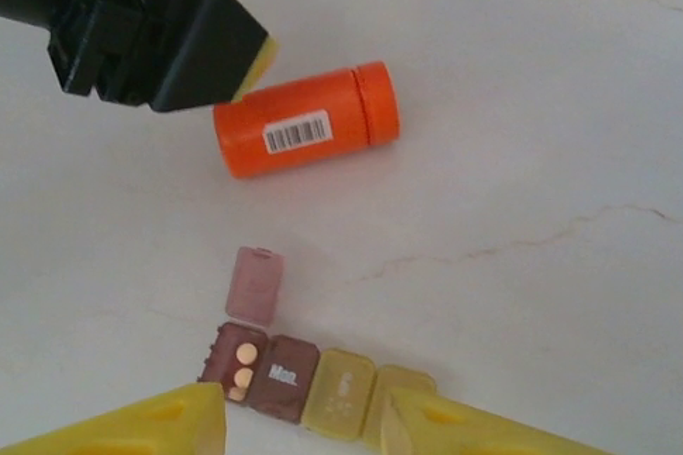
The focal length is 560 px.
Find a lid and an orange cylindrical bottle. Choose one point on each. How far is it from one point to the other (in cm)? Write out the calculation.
Lid: pixel (375, 85), depth ≈ 32.5 cm
Orange cylindrical bottle: pixel (337, 113), depth ≈ 32.7 cm
Difference in the image plane ≈ 2.7 cm
Depth difference = 32.7 - 32.5 = 0.2 cm
Total distance = √(difference in the image plane² + depth difference²) = √(2.7² + 0.2²) = 2.7 cm
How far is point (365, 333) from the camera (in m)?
0.302
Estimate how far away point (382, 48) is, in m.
0.408
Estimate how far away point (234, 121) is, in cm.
32.9
